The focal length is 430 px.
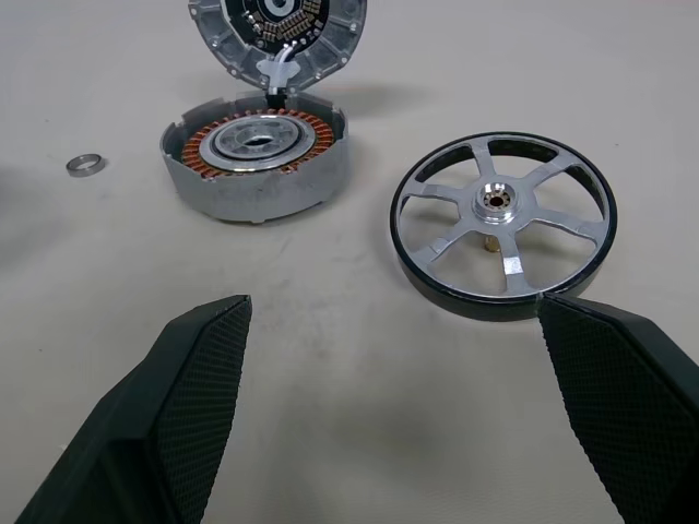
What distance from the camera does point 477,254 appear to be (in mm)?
187

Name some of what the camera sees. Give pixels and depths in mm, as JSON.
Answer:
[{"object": "rotor", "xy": [504, 225], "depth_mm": 162}]

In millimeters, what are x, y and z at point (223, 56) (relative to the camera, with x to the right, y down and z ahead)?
(-69, -116, 241)

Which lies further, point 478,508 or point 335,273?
point 335,273

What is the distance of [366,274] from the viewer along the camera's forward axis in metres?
0.18

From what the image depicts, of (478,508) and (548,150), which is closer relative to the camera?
(478,508)

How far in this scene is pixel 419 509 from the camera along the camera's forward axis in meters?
0.12

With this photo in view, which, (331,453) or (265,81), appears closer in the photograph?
(331,453)

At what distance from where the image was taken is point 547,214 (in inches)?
6.32

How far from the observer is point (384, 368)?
0.15 m

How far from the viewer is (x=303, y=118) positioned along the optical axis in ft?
0.80

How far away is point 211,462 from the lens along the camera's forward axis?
7.6cm

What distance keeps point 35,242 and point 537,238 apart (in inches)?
9.24

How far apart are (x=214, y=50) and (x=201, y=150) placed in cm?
6.5

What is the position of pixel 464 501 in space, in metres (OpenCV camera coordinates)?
(0.032, 0.064, 0.115)

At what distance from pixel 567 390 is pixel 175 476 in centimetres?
7.8

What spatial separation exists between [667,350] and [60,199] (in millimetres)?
266

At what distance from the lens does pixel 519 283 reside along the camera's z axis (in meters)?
0.15
